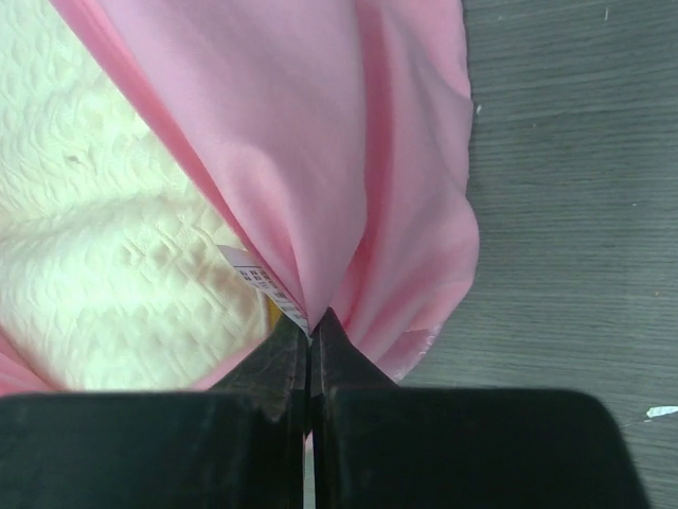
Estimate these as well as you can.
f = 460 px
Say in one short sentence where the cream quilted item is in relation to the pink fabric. The cream quilted item is partly inside the pink fabric.
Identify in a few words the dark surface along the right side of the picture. A dark wood-grain surface
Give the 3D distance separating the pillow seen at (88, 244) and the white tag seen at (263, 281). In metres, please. Approx. 0.123 m.
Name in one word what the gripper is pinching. Fabric
